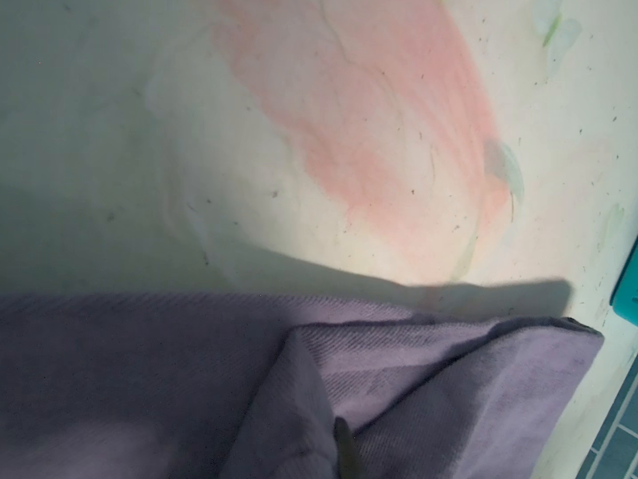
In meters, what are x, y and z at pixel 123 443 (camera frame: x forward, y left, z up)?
(0.084, 0.055, -0.054)

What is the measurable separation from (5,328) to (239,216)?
0.185 ft

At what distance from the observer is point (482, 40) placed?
0.120 m

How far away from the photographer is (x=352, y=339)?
0.115 metres

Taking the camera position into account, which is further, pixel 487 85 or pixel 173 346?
pixel 487 85

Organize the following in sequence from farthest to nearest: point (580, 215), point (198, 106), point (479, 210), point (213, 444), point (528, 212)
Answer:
point (580, 215)
point (528, 212)
point (479, 210)
point (213, 444)
point (198, 106)

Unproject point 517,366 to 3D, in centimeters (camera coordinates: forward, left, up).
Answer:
(18.5, -12.7, -7.6)

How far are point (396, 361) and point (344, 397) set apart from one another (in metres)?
0.028

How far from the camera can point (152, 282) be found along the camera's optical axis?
81 mm

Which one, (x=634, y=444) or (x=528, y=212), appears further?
(x=634, y=444)

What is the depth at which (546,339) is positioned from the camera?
0.194 meters

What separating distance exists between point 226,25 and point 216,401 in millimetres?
100

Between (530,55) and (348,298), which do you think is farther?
(530,55)

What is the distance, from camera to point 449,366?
0.492 feet

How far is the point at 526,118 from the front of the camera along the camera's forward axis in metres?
0.150

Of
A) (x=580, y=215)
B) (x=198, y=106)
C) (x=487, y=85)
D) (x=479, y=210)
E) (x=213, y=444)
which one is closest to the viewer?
(x=198, y=106)

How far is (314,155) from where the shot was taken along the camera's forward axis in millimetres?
95

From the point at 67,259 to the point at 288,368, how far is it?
0.216ft

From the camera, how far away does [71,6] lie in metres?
0.061

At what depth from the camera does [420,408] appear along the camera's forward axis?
0.137 metres

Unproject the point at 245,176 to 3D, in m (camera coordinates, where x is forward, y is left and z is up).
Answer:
(0.087, 0.021, 0.016)

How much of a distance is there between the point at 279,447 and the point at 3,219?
82 millimetres

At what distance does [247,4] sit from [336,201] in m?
0.056
